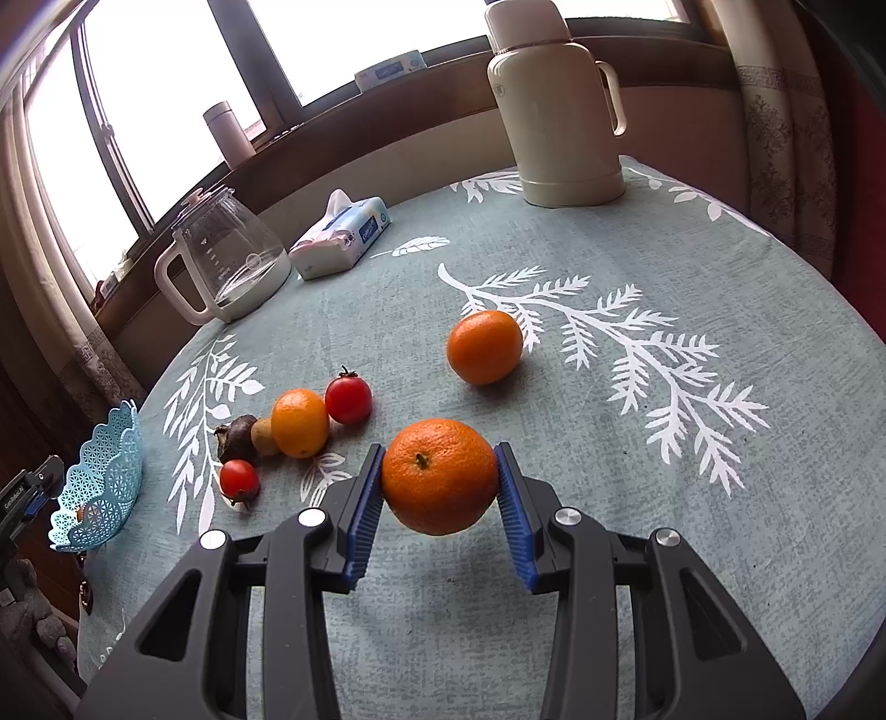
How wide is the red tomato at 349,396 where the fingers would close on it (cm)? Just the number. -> 3.0
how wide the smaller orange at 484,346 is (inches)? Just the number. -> 1.6
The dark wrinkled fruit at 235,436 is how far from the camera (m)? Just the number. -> 0.198
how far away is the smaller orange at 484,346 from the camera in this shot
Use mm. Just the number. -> 171
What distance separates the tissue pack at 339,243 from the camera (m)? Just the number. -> 0.371
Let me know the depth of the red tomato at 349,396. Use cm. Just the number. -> 19.5
